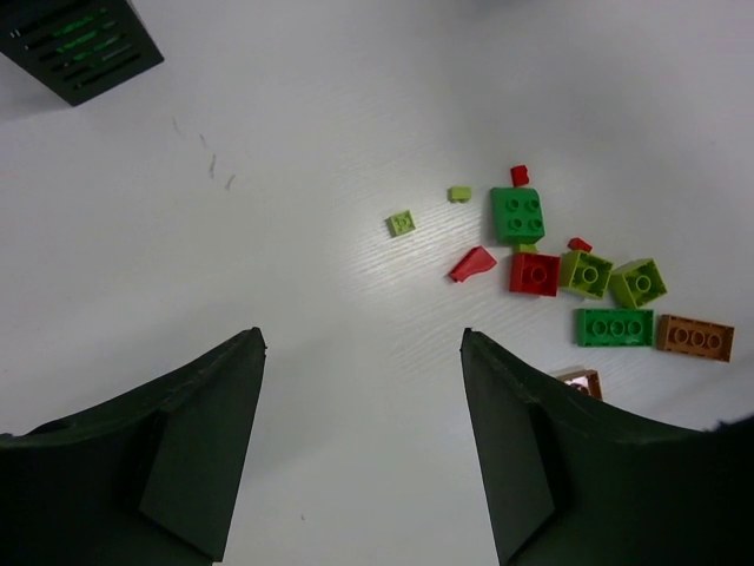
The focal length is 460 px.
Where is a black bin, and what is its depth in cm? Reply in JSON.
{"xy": [83, 46], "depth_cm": 28.4}
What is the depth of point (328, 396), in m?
0.356
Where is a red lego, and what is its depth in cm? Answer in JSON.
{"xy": [535, 274], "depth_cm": 36.7}
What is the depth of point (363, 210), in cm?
36.1
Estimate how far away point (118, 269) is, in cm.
33.6
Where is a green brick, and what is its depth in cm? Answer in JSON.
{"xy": [601, 327], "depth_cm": 38.2}
